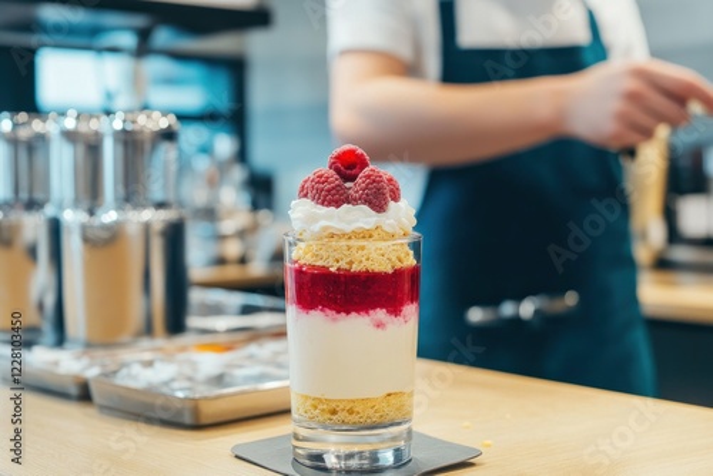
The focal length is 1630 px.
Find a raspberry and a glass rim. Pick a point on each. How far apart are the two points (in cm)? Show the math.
Raspberry: pixel (324, 188), depth ~ 82.0 cm
Glass rim: pixel (385, 241), depth ~ 81.6 cm
Difference across the image ~ 4.1 cm
Depth difference = 82.0 - 81.6 = 0.4 cm
Total distance = sqrt(difference across the image**2 + depth difference**2) = sqrt(4.1**2 + 0.4**2) = 4.1 cm
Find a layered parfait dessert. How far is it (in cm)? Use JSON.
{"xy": [351, 297], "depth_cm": 81.6}
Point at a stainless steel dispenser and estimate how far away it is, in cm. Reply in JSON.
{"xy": [120, 230], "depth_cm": 113.6}
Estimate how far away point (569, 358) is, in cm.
127.1
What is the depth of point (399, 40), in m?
1.232
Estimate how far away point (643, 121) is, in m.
1.114
